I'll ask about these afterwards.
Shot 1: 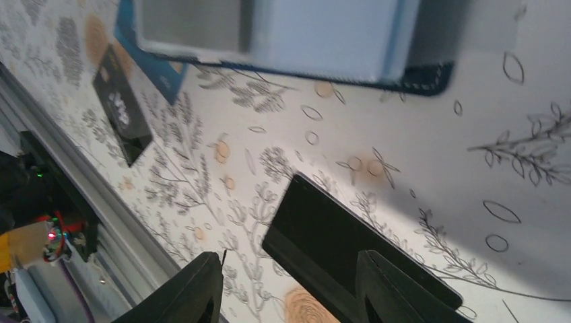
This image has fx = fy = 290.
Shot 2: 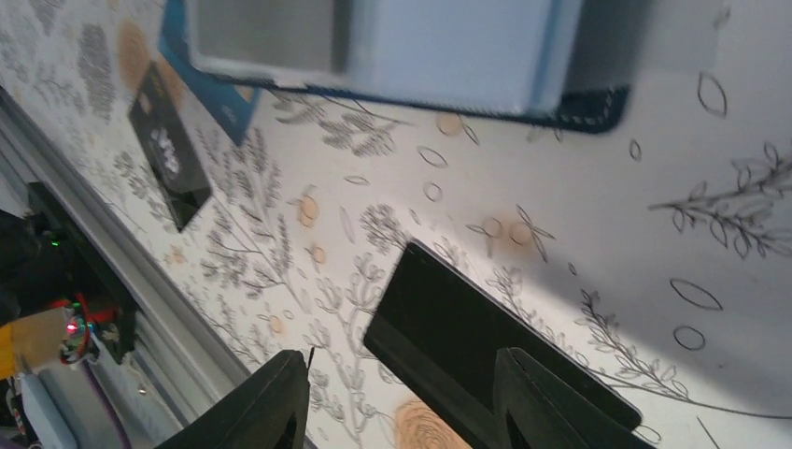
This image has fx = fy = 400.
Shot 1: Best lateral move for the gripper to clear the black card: right.
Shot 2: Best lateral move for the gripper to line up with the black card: left.
